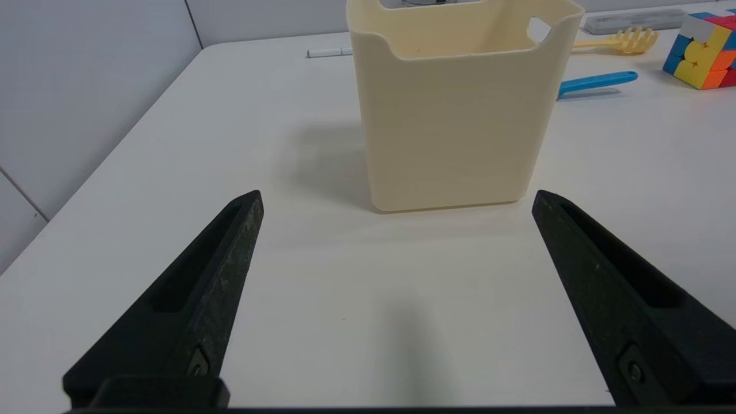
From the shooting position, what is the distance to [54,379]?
19.5cm

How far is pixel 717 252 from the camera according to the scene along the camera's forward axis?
219mm

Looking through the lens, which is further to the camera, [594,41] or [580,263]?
[594,41]

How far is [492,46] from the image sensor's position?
28.5 centimetres

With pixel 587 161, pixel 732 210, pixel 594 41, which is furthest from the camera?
pixel 594 41

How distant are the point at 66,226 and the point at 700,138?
518 mm

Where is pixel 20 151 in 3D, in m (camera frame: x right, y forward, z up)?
(-0.263, 0.279, 0.044)

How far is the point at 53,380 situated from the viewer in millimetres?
196

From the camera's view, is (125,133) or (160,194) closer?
(160,194)

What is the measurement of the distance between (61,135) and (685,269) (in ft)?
1.556

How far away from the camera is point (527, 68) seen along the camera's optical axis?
0.660 feet

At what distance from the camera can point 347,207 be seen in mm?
279

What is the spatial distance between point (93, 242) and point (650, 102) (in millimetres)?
498

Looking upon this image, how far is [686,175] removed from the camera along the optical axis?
0.272 metres

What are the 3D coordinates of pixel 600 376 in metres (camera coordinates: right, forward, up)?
(0.111, 0.175, -0.080)

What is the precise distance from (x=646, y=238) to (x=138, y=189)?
38.7 cm

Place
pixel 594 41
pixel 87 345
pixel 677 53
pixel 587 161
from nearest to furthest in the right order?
pixel 87 345, pixel 587 161, pixel 677 53, pixel 594 41

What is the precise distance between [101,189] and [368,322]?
10.77 inches

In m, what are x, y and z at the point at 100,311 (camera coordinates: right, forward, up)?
(-0.164, 0.226, -0.063)

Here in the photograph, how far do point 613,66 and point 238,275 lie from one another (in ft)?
1.586

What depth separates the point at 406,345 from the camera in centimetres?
19.6

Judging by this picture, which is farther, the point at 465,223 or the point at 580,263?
the point at 465,223

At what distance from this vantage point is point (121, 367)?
0.206 feet
